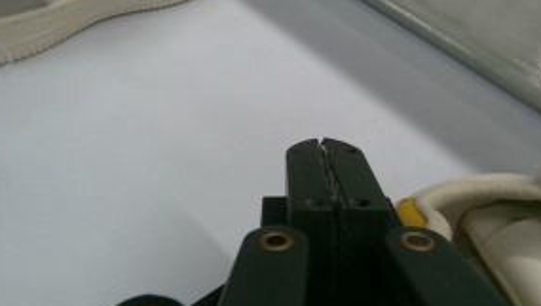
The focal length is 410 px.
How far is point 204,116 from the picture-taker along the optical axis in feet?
0.592

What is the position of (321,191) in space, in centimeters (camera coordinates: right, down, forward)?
(1.0, 0.8, 8.3)

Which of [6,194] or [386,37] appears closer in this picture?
[6,194]

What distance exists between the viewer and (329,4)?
241mm

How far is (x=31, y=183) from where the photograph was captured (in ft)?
0.503

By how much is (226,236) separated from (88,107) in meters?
0.083

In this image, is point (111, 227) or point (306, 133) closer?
point (111, 227)

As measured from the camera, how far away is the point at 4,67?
0.184 metres

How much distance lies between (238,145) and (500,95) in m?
0.141

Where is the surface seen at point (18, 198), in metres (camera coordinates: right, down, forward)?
(-0.090, 0.016, 0.149)

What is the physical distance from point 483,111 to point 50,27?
207 millimetres

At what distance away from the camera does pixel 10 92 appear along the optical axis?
17.7cm

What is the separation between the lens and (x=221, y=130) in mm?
177

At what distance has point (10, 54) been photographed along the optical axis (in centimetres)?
18.0

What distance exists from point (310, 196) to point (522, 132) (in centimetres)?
16.5

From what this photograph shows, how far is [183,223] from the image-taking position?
151 millimetres

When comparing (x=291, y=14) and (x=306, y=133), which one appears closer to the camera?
(x=306, y=133)

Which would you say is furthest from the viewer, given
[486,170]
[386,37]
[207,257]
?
[386,37]

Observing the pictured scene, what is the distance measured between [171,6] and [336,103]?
0.105 metres

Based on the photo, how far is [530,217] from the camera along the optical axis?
9.9 centimetres

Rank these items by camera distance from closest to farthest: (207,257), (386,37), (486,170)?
1. (207,257)
2. (486,170)
3. (386,37)

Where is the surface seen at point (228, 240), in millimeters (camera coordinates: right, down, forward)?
(-15, 31, 149)

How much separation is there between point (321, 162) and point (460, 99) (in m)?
0.143
